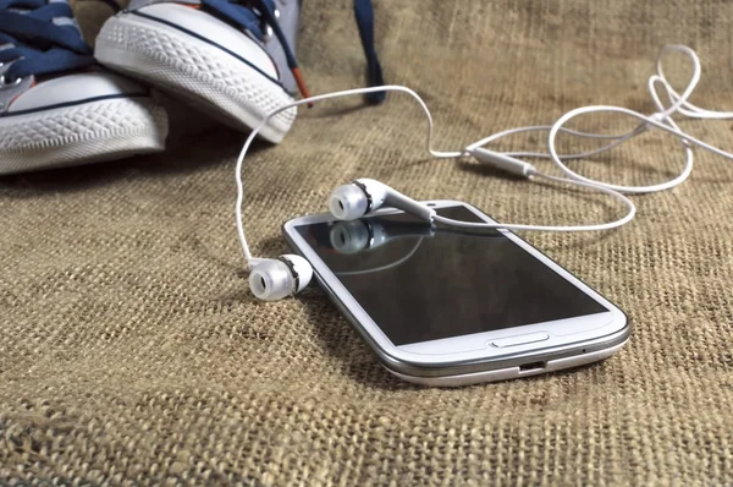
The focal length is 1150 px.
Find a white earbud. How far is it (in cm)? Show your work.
Location: (373, 201)
Endpoints: (329, 197), (434, 211)
Apparent span = sqrt((434 - 329)^2 + (211 - 197)^2) = 106 px
Actual span ≈ 3.8 cm
Distance = focal length * actual span / apparent span = 1150 * 3.8 / 106 = 41.2 cm
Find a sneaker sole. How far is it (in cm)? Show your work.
Location: (193, 74)
Endpoints: (103, 27), (293, 120)
Apparent span = sqrt((293 - 103)^2 + (120 - 27)^2) = 212 px
Actual span ≈ 8.8 cm
Distance = focal length * actual span / apparent span = 1150 * 8.8 / 212 = 47.7 cm
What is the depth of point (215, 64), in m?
0.48
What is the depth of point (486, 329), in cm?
33.9
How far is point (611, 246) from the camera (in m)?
0.41
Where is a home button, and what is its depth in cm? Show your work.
Location: (519, 339)
Endpoints: (491, 344), (549, 335)
Apparent span = sqrt((549 - 491)^2 + (344 - 335)^2) = 59 px
Actual span ≈ 1.7 cm
Distance = focal length * actual span / apparent span = 1150 * 1.7 / 59 = 33.1 cm
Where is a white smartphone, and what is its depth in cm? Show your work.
Location: (457, 296)
Endpoints: (288, 242), (621, 345)
Apparent span = sqrt((621 - 288)^2 + (345 - 242)^2) = 349 px
Actual span ≈ 10.8 cm
Distance = focal length * actual span / apparent span = 1150 * 10.8 / 349 = 35.6 cm
